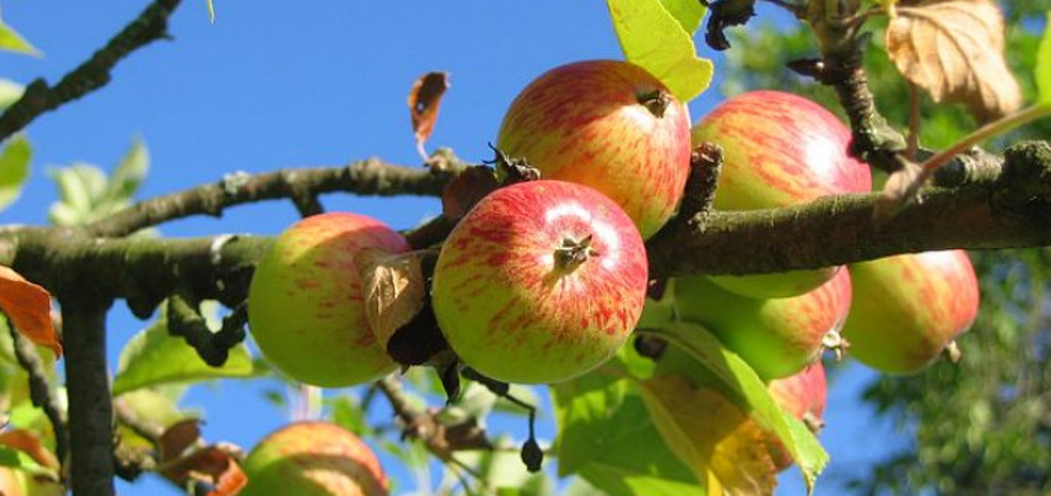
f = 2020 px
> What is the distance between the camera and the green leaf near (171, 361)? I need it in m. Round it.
0.95 m
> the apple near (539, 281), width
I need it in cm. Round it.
7 cm
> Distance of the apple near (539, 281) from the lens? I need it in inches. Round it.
25 in
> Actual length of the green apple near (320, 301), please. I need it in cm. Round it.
6 cm
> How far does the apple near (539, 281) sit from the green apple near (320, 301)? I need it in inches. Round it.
4 in
